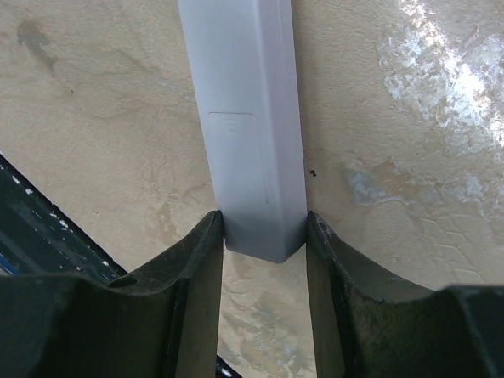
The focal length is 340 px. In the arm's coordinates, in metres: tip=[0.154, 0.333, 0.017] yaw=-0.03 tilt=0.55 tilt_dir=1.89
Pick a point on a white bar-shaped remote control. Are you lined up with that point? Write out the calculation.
White bar-shaped remote control: at (246, 98)
Where the gripper would land: (266, 219)
Offset right in the picture: about -0.003 m
Offset up in the picture: about 0.056 m
Picture right, in the arm's axes = (cos(yaw), sin(yaw)) = (cos(-0.03), sin(-0.03)) = (1.000, -0.030)
Picture up, in the arm's axes = (-sin(yaw), cos(yaw)) = (0.030, 1.000)
Move = offset right * picture right + offset up * picture up = -0.003 * (1.000, -0.030) + 0.056 * (0.030, 1.000) = (-0.001, 0.056) m
Goal = tip + move = (0.154, 0.333) + (-0.001, 0.056) = (0.153, 0.389) m
Length of the move = sqrt((-0.001)^2 + 0.056^2) = 0.056 m
Lined up (within 0.02 m)? 0.056 >= 0.02, so no
